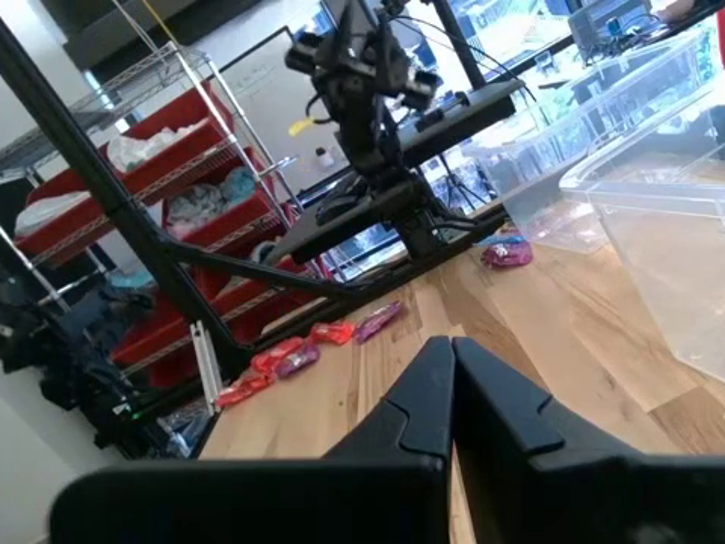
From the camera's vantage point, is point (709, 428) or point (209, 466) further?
point (709, 428)

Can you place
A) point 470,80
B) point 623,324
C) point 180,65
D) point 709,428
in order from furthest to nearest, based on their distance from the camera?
point 180,65, point 470,80, point 623,324, point 709,428

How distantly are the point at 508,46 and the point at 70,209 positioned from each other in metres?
2.97

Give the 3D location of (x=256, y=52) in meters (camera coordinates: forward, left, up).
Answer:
(3.081, 0.644, 1.349)

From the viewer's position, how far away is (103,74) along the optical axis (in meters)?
3.67

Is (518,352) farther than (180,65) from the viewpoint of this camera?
No

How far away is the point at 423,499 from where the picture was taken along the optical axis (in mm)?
34

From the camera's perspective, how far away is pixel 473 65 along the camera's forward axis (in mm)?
1562

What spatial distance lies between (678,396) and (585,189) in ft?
0.49

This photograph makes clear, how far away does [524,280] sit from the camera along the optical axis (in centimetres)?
55.6

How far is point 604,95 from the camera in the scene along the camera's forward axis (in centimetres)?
48.1

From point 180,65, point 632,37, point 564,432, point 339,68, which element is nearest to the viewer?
point 564,432

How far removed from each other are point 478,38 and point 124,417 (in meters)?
3.48

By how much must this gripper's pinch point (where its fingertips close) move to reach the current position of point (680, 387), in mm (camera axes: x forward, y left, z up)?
(192, -186, -57)

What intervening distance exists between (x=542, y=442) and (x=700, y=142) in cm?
34.6

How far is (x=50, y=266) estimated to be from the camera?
2.65 meters

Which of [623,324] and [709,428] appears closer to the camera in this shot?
[709,428]

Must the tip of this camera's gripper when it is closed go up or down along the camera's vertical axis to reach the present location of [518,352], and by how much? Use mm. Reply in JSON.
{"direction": "down", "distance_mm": 55}

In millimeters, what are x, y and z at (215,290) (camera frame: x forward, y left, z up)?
(2664, 763, -99)

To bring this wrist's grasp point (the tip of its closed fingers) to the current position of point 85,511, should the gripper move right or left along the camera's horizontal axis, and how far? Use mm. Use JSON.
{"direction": "left", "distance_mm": 41}

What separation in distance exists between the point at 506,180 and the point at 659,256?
0.33 meters

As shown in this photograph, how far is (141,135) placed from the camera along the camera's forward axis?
2685 mm

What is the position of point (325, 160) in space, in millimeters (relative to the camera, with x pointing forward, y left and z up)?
(3200, 228, 714)

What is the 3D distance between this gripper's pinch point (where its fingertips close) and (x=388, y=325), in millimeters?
552

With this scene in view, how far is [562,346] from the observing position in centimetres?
40.7

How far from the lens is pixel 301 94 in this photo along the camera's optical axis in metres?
3.11

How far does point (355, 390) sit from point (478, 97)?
0.99 meters
